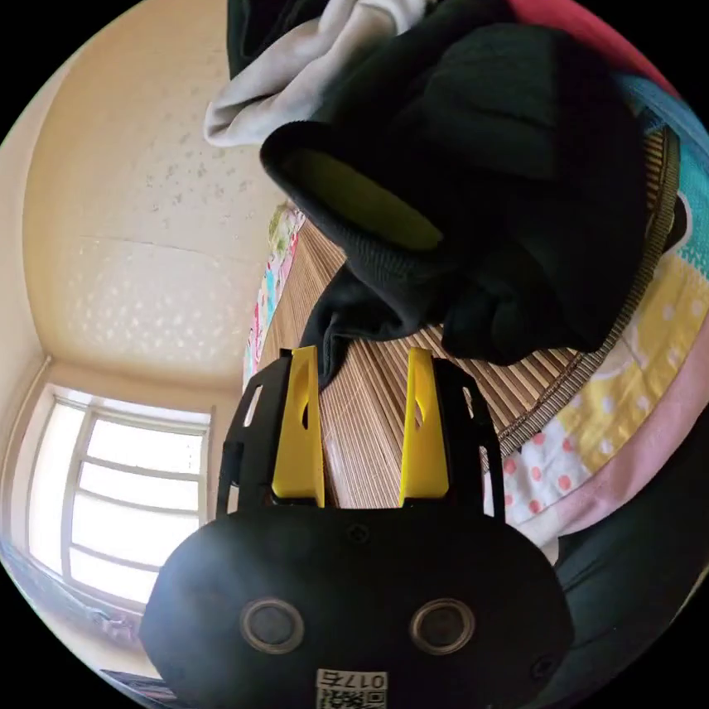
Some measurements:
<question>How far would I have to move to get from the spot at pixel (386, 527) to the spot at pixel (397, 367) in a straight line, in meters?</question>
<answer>They're about 0.251 m apart.</answer>
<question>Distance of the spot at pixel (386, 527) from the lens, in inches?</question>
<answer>It's roughly 1.8 in from the lens.</answer>
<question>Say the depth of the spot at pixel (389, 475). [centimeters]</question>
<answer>Somewhere near 26.0 cm.</answer>
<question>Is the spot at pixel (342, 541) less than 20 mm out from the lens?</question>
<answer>no</answer>
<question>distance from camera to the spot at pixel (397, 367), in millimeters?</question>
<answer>Around 290 mm.</answer>
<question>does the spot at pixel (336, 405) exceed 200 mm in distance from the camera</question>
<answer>yes</answer>
